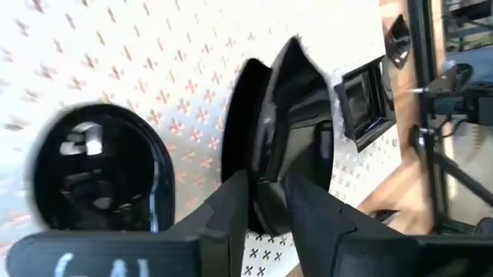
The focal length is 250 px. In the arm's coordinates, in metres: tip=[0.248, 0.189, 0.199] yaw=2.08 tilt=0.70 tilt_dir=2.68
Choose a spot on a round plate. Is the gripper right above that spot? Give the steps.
Round plate: pixel (97, 169)
Going straight down, the gripper lands at: (221, 174)
Error right in the picture ≈ -0.064 m
Error up in the picture ≈ 0.007 m
Picture right, in the arm's axes = (cos(yaw), sin(yaw)) = (cos(2.08), sin(2.08)) = (-0.487, 0.873)
Picture up, in the arm's axes = (-sin(yaw), cos(yaw)) = (-0.873, -0.487)
Move = error right × picture right + error up × picture up = -0.064 × (-0.487, 0.873) + 0.007 × (-0.873, -0.487) = (0.025, -0.059) m
Target = tip + move = (0.248, 0.189) + (0.025, -0.059) = (0.273, 0.130) m
Length of the move = √(0.025² + (-0.059)²) = 0.064 m
Lined up (within 0.02 m)? 0.064 ≥ 0.02, so no
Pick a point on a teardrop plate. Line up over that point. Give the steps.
Teardrop plate: pixel (281, 142)
Going straight down, the gripper lands at: (221, 174)
Error right in the picture ≈ 0.021 m
Error up in the picture ≈ 0.018 m
Picture right, in the arm's axes = (cos(yaw), sin(yaw)) = (cos(2.08), sin(2.08)) = (-0.487, 0.873)
Picture up, in the arm's axes = (-sin(yaw), cos(yaw)) = (-0.873, -0.487)
Move = error right × picture right + error up × picture up = 0.021 × (-0.487, 0.873) + 0.018 × (-0.873, -0.487) = (-0.026, 0.010) m
Target = tip + move = (0.248, 0.189) + (-0.026, 0.010) = (0.222, 0.199) m
Length of the move = √((-0.026)² + 0.010²) = 0.028 m
Lined up before the move (within 0.02 m)? 0.028 ≥ 0.02, so no
